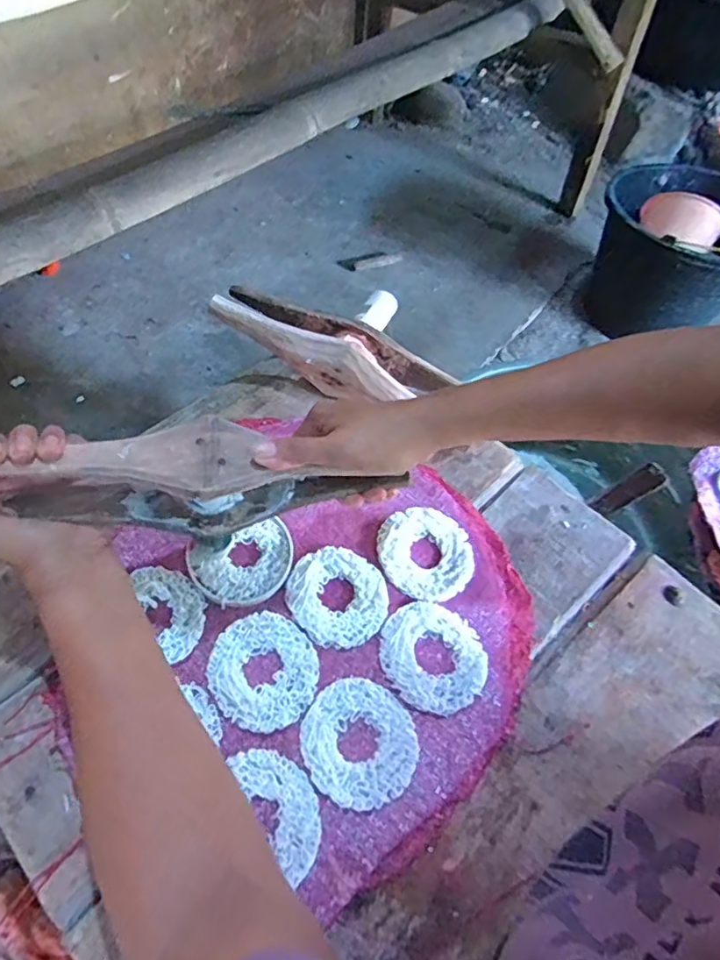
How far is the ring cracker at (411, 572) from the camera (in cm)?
50.6
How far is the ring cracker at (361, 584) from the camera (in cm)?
47.8
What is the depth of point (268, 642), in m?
0.434
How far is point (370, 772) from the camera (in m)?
0.410
